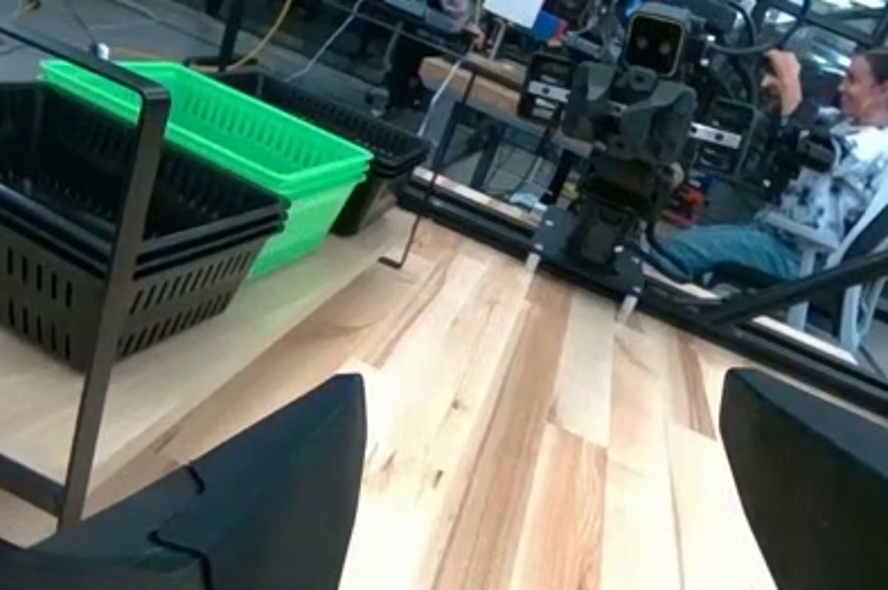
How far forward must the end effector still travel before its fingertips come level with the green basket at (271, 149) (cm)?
37.2
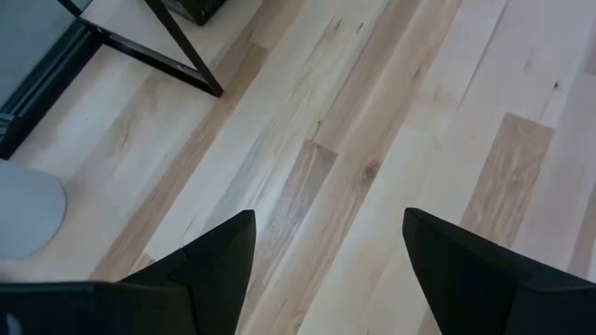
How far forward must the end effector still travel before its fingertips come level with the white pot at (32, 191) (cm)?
18.1
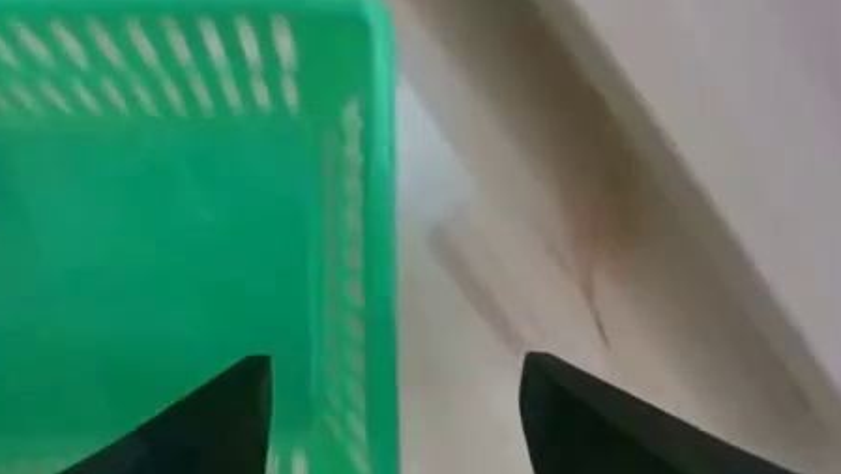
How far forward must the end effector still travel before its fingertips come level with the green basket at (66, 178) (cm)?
6.8
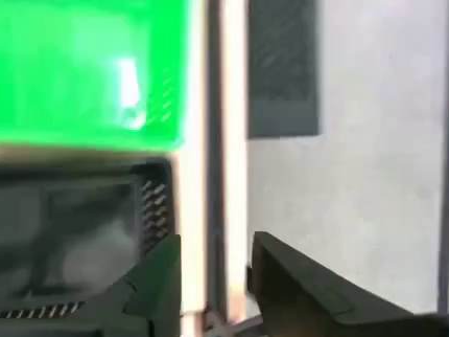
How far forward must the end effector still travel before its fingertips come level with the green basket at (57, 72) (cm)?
18.4
